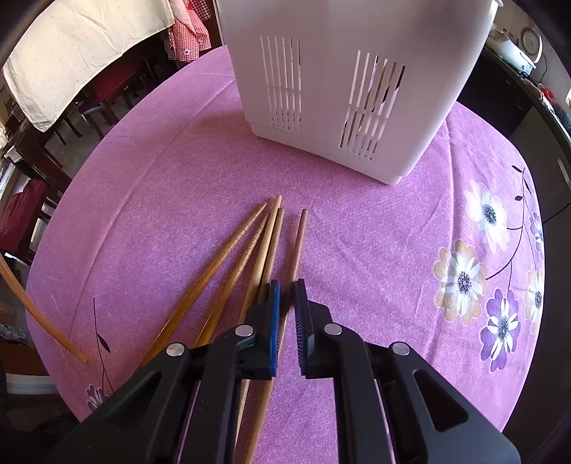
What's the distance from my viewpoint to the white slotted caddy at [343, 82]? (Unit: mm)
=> 93 mm
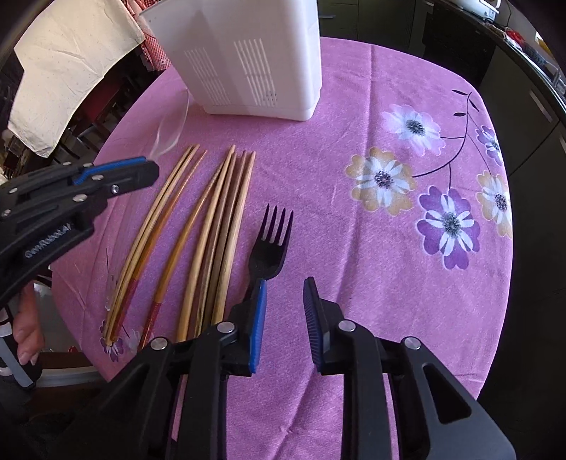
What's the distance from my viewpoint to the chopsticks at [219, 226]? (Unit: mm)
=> 172 mm
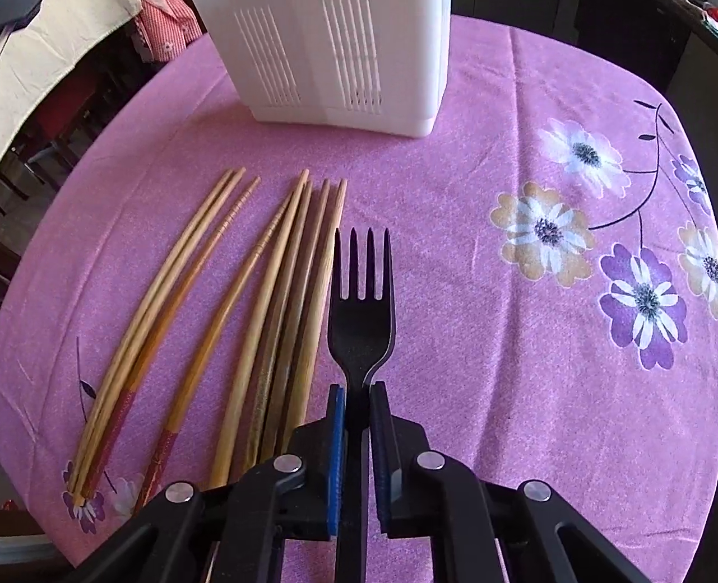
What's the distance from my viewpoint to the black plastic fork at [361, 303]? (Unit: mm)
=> 138 mm
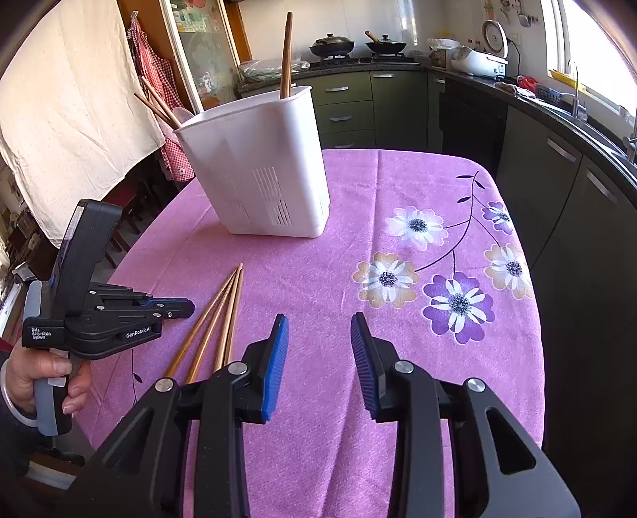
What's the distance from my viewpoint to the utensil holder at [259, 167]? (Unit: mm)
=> 214 mm
